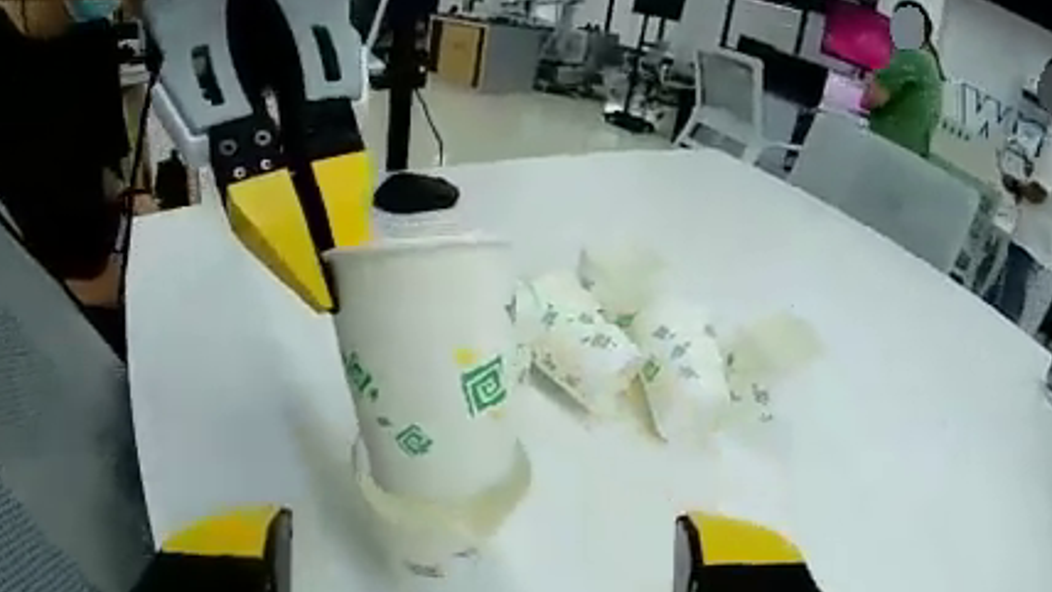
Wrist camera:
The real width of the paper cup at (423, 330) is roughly 5.6 centimetres.
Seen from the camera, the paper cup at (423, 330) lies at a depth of 15.4 centimetres.
